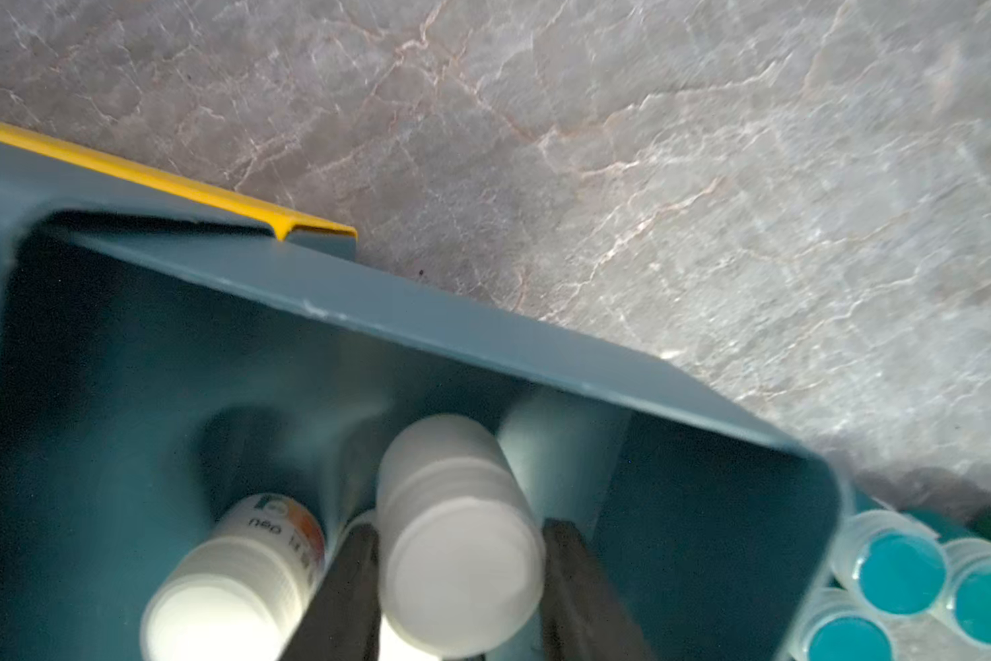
Operator: What is the separation between the fingertips and the white can at (462, 550)?
Robot: 1.8 cm away.
